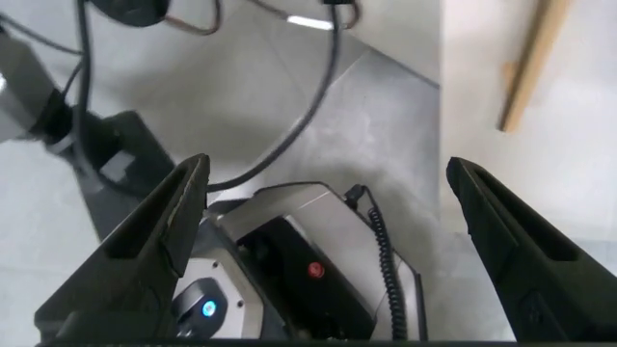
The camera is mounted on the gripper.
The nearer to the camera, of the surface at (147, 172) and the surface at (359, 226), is the surface at (147, 172).
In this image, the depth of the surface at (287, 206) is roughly 83.3cm.
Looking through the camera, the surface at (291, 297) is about 72.8cm away.
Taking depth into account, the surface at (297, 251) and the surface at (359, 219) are 17.1cm apart.
